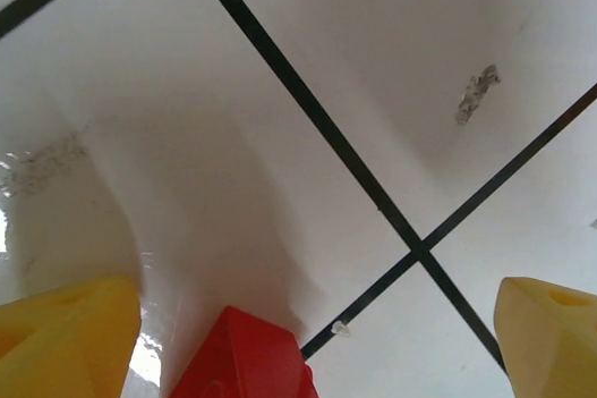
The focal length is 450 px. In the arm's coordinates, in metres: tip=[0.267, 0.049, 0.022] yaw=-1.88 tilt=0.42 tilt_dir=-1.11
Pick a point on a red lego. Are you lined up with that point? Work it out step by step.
Red lego: pixel (238, 360)
Spot straight below the gripper: (296, 265)
Offset right in the picture ≈ -0.017 m
Offset up in the picture ≈ -0.011 m
Picture right, in the arm's axes = (cos(yaw), sin(yaw)) = (cos(-1.88), sin(-1.88)) = (-0.304, -0.953)
Picture up, in the arm's axes = (-sin(yaw), cos(yaw)) = (0.953, -0.304)
Move = offset right * picture right + offset up * picture up = -0.017 * (-0.304, -0.953) + (-0.011) * (0.953, -0.304) = (-0.005, 0.020) m
Goal = tip + move = (0.267, 0.049) + (-0.005, 0.020) = (0.262, 0.069) m
Distance to move = sqrt((-0.005)^2 + 0.020^2) = 0.021 m
Lined up (within 0.02 m)? 0.021 >= 0.02, so no
